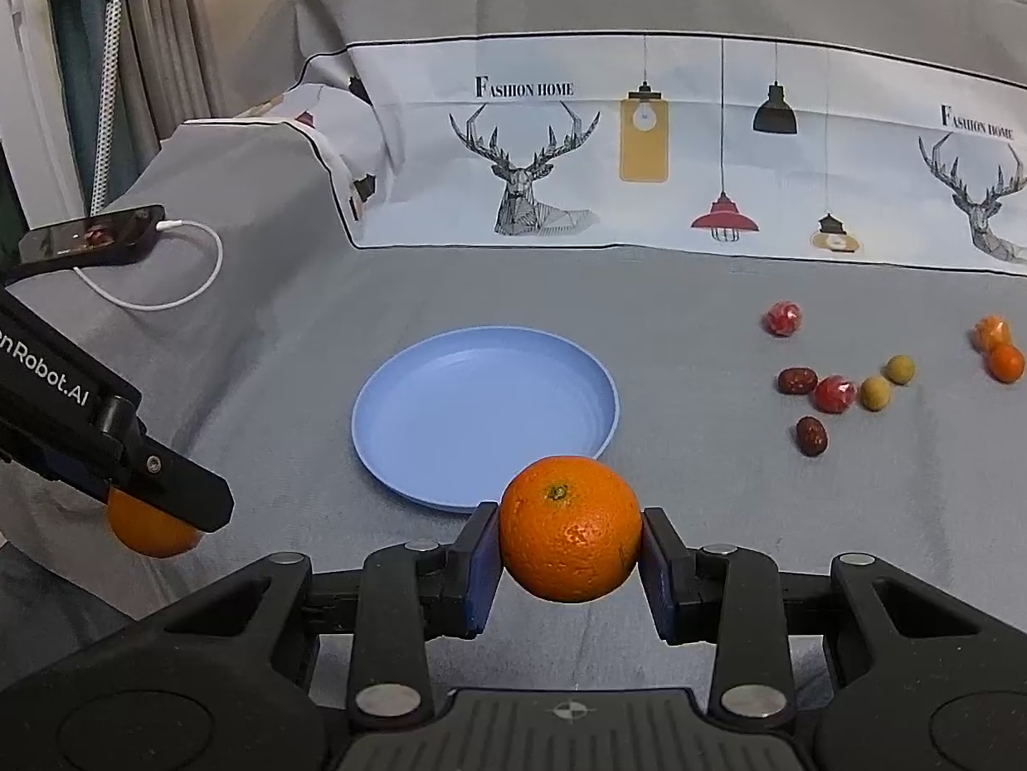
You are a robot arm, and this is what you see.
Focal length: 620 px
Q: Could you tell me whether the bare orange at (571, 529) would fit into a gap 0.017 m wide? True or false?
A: False
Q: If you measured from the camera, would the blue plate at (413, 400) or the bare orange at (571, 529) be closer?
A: The bare orange
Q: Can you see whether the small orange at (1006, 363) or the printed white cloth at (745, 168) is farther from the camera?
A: The printed white cloth
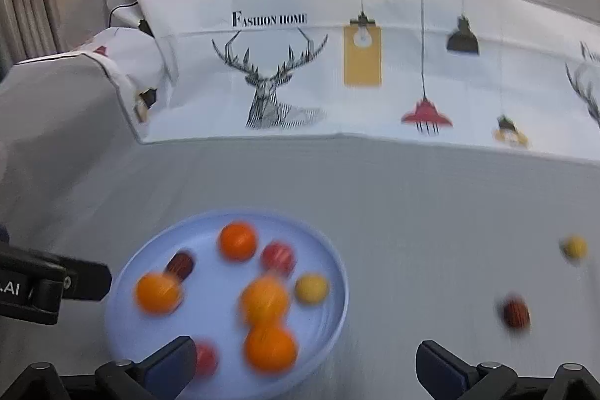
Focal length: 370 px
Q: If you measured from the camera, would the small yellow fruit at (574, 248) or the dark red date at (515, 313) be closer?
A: The dark red date
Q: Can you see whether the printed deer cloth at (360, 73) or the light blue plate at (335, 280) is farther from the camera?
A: The printed deer cloth
